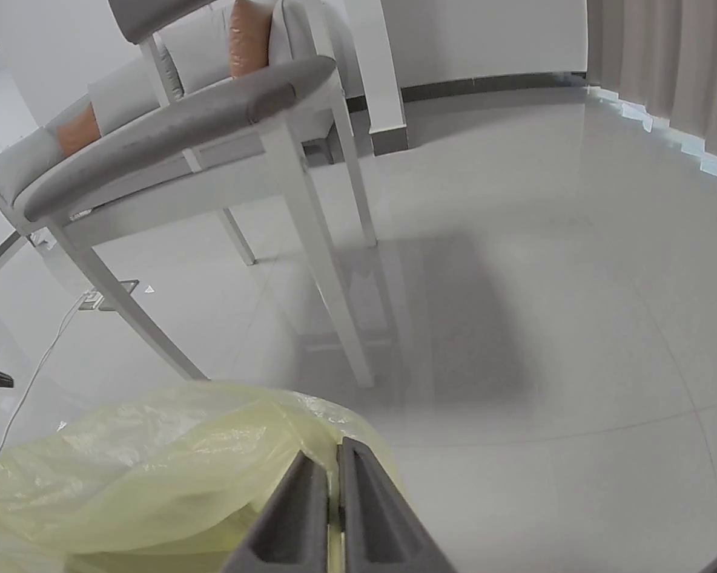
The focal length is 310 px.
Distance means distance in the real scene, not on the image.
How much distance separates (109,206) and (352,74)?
162.6 cm

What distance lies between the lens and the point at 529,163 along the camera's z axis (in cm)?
88.8

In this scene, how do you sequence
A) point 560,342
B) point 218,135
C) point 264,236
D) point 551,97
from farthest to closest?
1. point 551,97
2. point 264,236
3. point 560,342
4. point 218,135

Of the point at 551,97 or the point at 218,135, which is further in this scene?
the point at 551,97

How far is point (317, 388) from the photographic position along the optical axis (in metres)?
0.512

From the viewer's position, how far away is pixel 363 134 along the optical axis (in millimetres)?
1348

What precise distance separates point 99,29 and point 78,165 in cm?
227.9

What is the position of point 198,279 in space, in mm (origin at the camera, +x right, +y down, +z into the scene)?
(-456, -20, 825)

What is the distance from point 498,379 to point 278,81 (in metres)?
0.474

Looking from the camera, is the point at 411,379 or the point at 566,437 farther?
the point at 411,379

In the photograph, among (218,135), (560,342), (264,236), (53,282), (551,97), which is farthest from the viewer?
(551,97)

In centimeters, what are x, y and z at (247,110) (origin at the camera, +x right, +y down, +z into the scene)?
(-7.7, -12.5, 19.5)

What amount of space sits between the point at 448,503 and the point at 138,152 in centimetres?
50.8

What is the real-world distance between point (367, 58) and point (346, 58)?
2.248 ft

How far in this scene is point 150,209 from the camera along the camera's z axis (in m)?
0.273

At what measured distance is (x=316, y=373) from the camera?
1.750ft

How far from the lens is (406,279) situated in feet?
2.131

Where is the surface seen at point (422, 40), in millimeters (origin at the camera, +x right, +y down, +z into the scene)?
(359, -1271, 1361)

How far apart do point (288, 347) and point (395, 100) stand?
0.936m

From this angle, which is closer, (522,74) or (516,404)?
(516,404)

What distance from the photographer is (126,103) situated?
1.373m

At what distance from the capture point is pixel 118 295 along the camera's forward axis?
1.265ft

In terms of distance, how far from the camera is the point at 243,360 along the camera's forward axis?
1.924 feet
